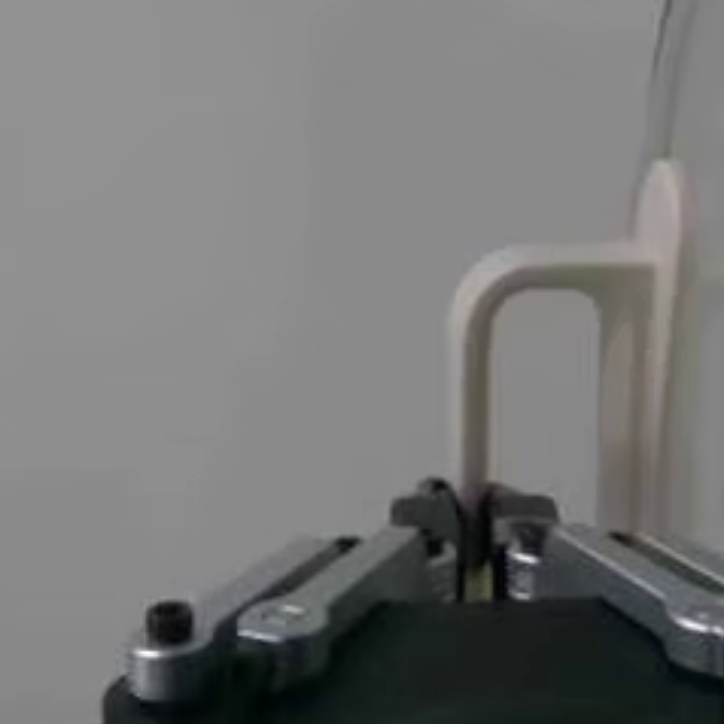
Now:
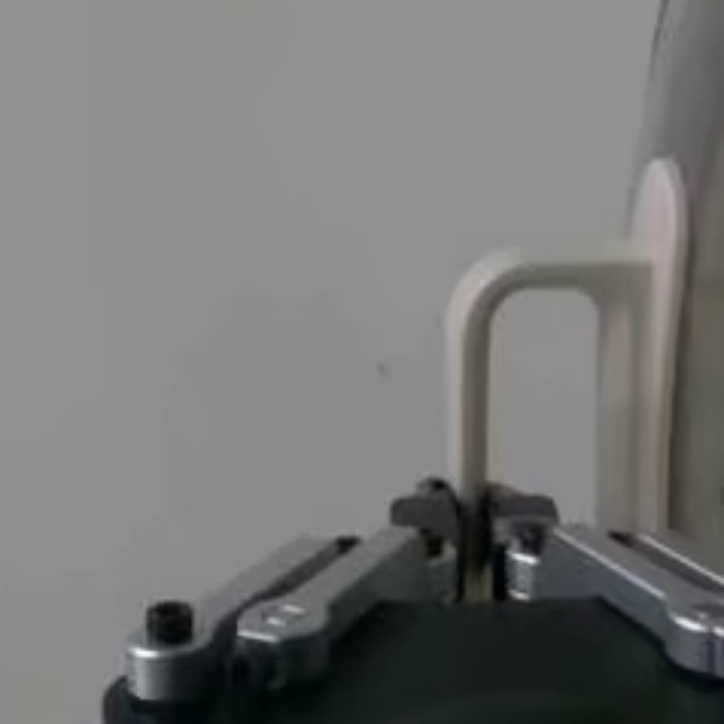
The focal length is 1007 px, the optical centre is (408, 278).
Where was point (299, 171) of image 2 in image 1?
out of view
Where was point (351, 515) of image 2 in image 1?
[461, 214]
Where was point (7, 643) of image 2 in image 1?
[98, 313]
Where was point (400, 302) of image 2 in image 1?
out of view
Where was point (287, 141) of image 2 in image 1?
out of view
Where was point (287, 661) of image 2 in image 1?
on the gripper
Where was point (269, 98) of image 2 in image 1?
out of view
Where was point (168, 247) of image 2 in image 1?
out of view
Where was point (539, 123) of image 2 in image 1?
out of view
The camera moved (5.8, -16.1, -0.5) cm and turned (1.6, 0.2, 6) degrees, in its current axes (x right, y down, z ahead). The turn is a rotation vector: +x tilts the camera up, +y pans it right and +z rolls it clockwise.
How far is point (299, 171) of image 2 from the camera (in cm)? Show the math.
Same point in image 1: out of view, so can't triangulate
Depth ≈ 55.4 cm
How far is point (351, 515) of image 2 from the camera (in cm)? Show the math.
Same point in image 1: (461, 214)
Lens distortion: small
Without the rotation = (461, 214) rotated by (-1.6, -0.2, -6) degrees = (452, 237)
Parallax in y = 237 − 515 = -278 px
Pixels from centre = 237 − 278 = -41 px
Depth = (focal length × move down − pixels from centre × move ahead) ÷ parallax = (1007 × (-16.1) − (-41) × (-0.5)) ÷ (-278) = (-16212.7 − 20.5) ÷ (-278) = -16233.2 ÷ (-278) = 58.4 cm
